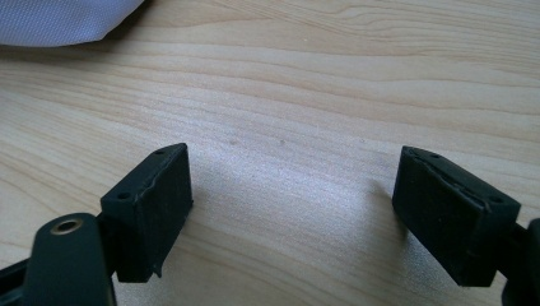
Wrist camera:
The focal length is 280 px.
How far from the camera would you say the case at 57,19 is? approx. 11.8 cm
The spot at 139,181 and the spot at 21,43: which of them is farther from the lens? the spot at 21,43
Give me the range from the camera to the spot at 292,227. approx. 9.8 cm
Which is nearer in depth, the spot at 226,189 or the spot at 106,27? the spot at 226,189
